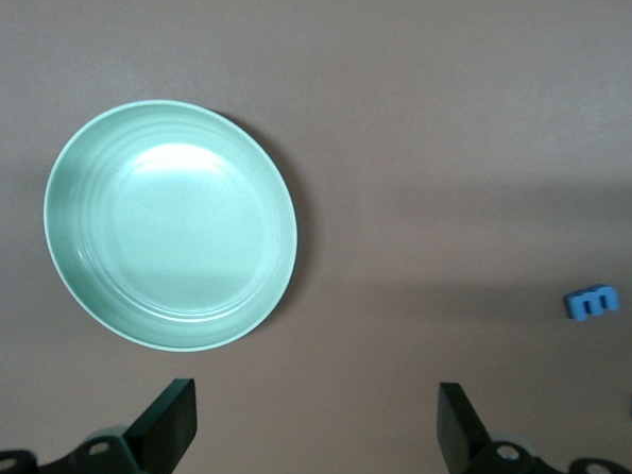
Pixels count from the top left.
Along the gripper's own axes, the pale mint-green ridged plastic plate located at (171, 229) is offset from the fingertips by 13 cm left, 6 cm up and 18 cm forward.
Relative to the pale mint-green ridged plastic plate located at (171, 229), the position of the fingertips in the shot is lower.
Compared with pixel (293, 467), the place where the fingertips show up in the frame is higher.
